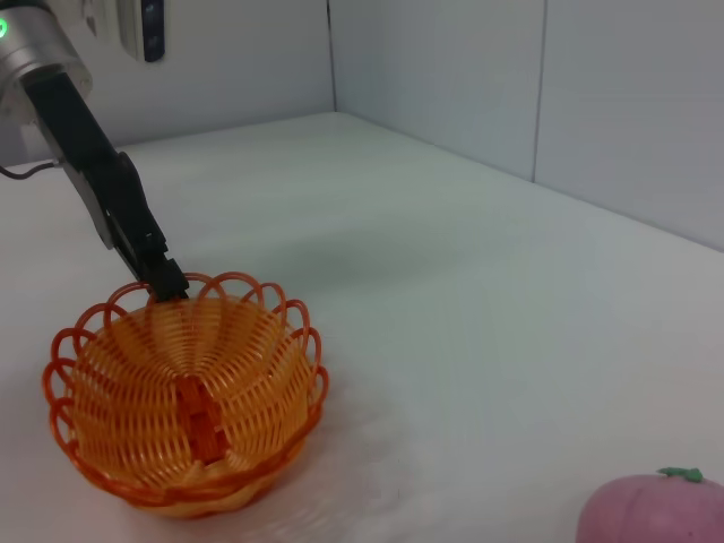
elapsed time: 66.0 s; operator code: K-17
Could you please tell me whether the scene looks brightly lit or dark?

The scene looks brightly lit, with pale surfaces and only soft shadows.

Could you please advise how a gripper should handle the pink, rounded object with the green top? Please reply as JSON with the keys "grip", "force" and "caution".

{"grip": "around the rounded sides", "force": "gentle", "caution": "avoid pulling on the green top, and keep it from rolling"}

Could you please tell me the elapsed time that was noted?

The elapsed time noted was 66.0 s.

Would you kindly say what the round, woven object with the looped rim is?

A wicker-style basket

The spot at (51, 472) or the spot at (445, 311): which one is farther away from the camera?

The spot at (445, 311).

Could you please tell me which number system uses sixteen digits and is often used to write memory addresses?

Hexadecimal

